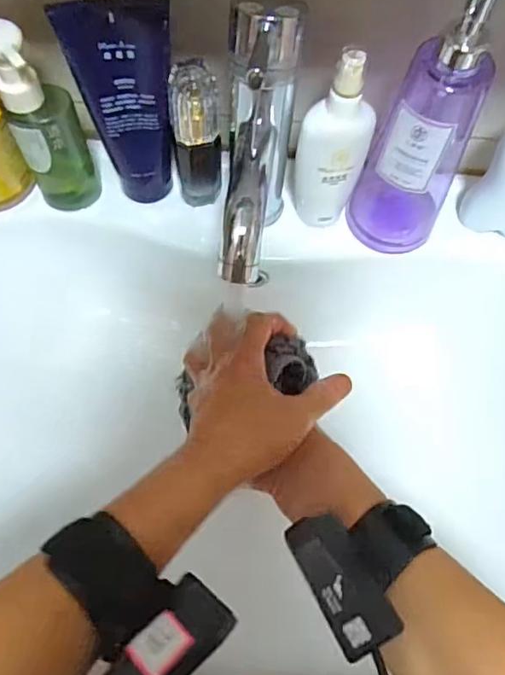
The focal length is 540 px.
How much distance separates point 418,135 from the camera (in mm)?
356

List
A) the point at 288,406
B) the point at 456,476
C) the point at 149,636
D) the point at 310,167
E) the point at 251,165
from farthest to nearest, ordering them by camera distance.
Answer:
the point at 456,476 > the point at 310,167 > the point at 251,165 > the point at 288,406 > the point at 149,636

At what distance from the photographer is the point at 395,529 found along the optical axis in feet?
1.031

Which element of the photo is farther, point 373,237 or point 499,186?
point 373,237

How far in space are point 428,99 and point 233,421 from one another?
240mm

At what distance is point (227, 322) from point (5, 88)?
21.2 cm

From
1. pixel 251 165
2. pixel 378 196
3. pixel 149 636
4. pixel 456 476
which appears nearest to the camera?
pixel 149 636

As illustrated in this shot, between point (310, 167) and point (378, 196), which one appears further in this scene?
point (378, 196)

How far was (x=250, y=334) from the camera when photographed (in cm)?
34.6

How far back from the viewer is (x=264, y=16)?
1.016 ft

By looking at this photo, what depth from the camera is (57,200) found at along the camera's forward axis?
1.486 feet

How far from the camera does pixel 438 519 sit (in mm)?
509

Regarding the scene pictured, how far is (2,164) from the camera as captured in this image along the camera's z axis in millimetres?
416

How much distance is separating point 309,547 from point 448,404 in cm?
29.2

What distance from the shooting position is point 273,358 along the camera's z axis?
34.8 cm

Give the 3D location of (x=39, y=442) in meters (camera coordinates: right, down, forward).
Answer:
(-0.186, 0.092, 0.472)

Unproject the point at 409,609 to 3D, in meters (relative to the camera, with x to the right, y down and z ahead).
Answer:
(0.083, 0.143, 0.285)

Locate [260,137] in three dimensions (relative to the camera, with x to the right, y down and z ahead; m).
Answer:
(0.005, -0.134, 0.362)

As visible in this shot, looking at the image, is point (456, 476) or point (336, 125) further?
point (456, 476)

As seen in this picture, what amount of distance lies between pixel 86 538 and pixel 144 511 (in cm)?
3.0

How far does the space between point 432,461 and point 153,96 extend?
40.8 cm

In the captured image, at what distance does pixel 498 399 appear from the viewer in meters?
0.491

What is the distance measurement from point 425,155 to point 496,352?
0.715 ft
